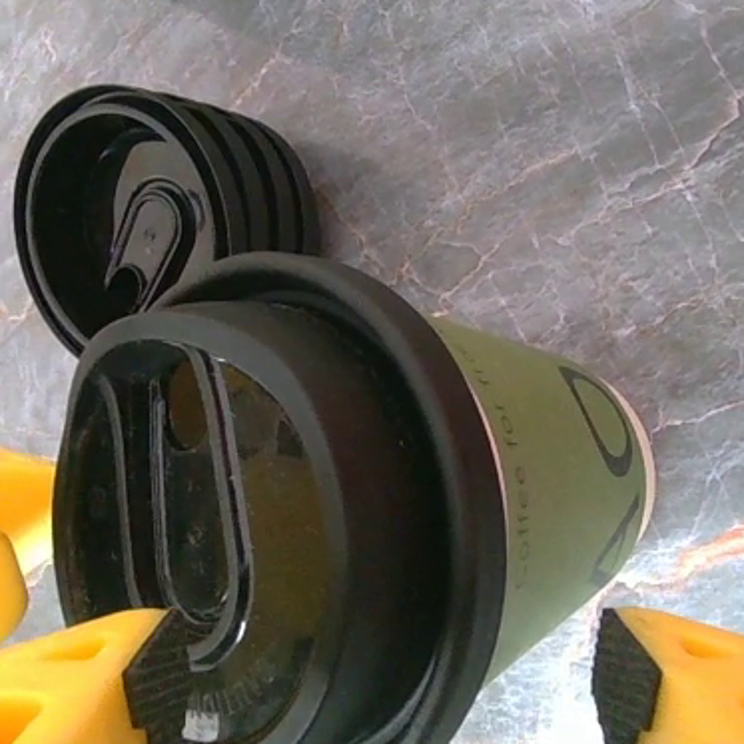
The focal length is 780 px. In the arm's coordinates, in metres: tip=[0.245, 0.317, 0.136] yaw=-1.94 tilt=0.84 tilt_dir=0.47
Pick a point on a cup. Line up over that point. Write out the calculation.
Cup: at (539, 477)
Where the gripper would land: (432, 628)
Error right in the image ≈ -0.001 m
Error up in the image ≈ 0.018 m
Image right, in the arm's axes = (cos(yaw), sin(yaw)) = (cos(-1.94), sin(-1.94)) = (-0.361, -0.933)
Image up, in the arm's axes = (-sin(yaw), cos(yaw)) = (0.933, -0.361)
Move = error right · image right + error up · image up = -0.001 · (-0.361, -0.933) + 0.018 · (0.933, -0.361) = (0.017, -0.006) m
New position = tip + move = (0.245, 0.317) + (0.017, -0.006) = (0.262, 0.311) m
Length of the move = √(0.017² + (-0.006)²) = 0.018 m
Already lined up (within 0.02 m)? 0.018 < 0.02, so yes
